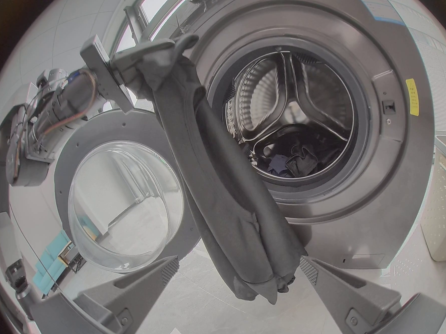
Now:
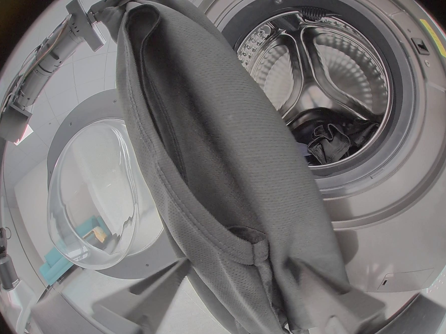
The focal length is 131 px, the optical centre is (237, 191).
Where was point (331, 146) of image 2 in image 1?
[303, 163]
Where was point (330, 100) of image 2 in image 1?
[307, 117]
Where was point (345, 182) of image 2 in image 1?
[307, 196]
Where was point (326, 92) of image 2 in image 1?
[304, 109]
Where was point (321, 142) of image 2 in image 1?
[296, 159]
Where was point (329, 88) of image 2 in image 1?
[308, 106]
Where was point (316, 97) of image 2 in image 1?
[295, 111]
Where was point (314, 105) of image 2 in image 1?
[294, 118]
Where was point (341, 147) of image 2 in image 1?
[310, 163]
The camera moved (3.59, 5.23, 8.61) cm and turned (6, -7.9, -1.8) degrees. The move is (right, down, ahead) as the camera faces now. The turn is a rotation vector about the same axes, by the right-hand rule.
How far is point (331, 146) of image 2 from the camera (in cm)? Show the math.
In image 1: (303, 163)
Lens distortion: too large to triangulate
Depth ≈ 21.6 cm
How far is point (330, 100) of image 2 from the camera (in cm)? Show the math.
In image 1: (307, 117)
Lens distortion: too large to triangulate
Depth ≈ 27.3 cm
